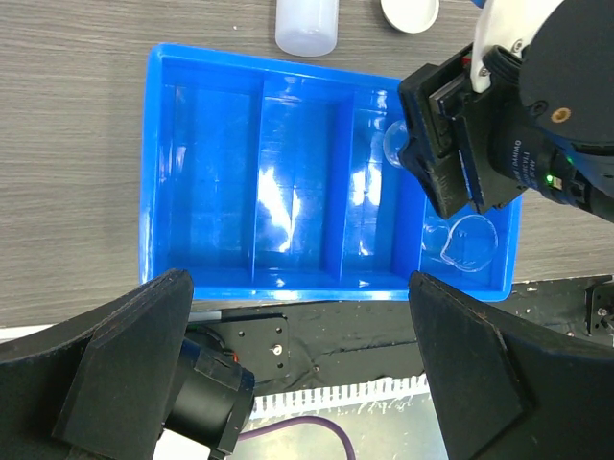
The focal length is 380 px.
**Tell me if the gripper is on the right or left side of the blue tray at [273, 196] as shown in the photo.**
Right

**To reach the blue tray at [273, 196], which vertical direction in the picture must the white squeeze bottle travel?**
Down

**Will the fingertips go beyond the white squeeze bottle if the gripper is pushed forward 0.2 m?**
Nope

